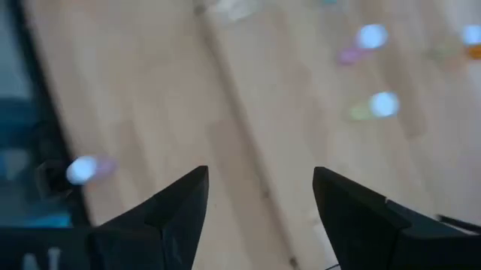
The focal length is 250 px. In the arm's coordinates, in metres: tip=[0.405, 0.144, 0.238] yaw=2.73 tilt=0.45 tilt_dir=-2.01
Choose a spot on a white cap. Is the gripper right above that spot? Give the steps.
White cap: at (371, 38)
Spot straight below the gripper: (244, 163)
Offset right in the image: about 0.137 m
Offset up in the image: about 0.139 m
Image right, in the arm's axes = (cos(yaw), sin(yaw)) = (cos(2.73), sin(2.73)) = (-0.916, 0.400)
Image up, in the arm's axes = (-sin(yaw), cos(yaw)) = (-0.400, -0.916)
Move = offset right * image right + offset up * image up = 0.137 * (-0.916, 0.400) + 0.139 * (-0.400, -0.916) = (-0.181, -0.073) m
New position = tip + move = (0.405, 0.144) + (-0.181, -0.073) = (0.224, 0.071) m
Distance to move = sqrt((-0.181)^2 + (-0.073)^2) = 0.195 m
Lined up (within 0.02 m)? 0.195 >= 0.02, so no
